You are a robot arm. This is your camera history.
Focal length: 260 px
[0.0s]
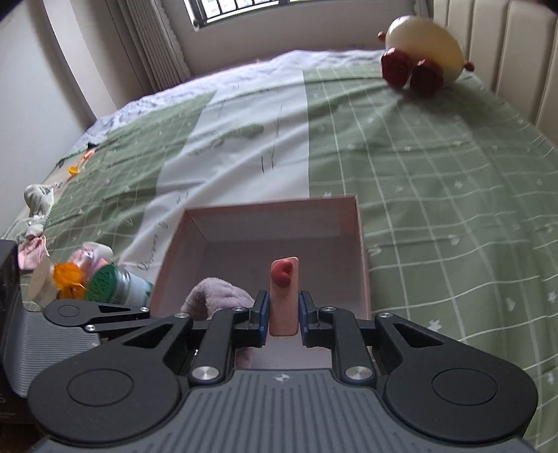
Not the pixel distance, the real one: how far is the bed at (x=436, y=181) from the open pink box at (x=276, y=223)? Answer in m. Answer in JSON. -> {"estimate_m": 0.236}
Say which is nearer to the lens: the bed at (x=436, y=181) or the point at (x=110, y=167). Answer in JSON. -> {"estimate": "bed at (x=436, y=181)"}
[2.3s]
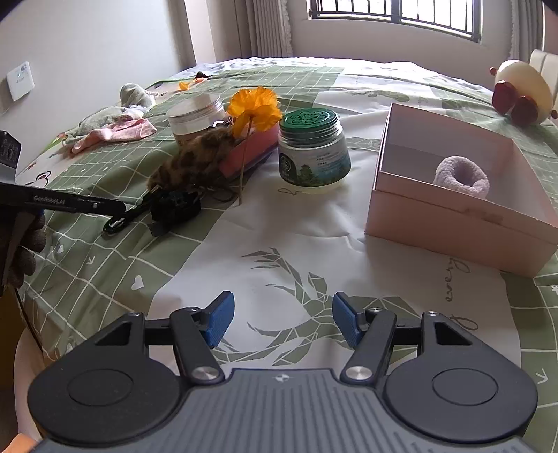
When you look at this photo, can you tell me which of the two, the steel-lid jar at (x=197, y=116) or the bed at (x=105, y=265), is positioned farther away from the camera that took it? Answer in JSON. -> {"estimate": "steel-lid jar"}
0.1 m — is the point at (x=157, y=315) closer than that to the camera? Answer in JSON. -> {"estimate": false}
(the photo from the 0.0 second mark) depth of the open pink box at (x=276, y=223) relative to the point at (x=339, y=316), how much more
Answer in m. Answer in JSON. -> {"estimate_m": 0.199}
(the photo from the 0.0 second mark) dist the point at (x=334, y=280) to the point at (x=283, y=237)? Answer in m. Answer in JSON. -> {"estimate_m": 0.082}
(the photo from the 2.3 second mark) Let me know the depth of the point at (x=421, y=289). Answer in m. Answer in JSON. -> {"estimate_m": 0.185}
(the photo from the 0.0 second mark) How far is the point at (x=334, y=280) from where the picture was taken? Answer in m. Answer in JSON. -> {"estimate_m": 0.267}
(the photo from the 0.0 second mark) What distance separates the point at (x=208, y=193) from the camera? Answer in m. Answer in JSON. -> {"estimate_m": 0.401}
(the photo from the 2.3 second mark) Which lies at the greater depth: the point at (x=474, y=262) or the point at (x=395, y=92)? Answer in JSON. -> {"estimate": "point at (x=395, y=92)"}
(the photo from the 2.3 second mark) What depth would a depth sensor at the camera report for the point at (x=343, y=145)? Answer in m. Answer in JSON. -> {"estimate_m": 0.264}
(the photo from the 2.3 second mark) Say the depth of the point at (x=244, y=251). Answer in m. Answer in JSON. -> {"estimate_m": 0.233}
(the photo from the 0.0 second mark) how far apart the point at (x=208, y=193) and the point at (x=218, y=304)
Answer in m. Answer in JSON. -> {"estimate_m": 0.260}
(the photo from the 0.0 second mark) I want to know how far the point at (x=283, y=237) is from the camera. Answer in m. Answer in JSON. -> {"estimate_m": 0.309}
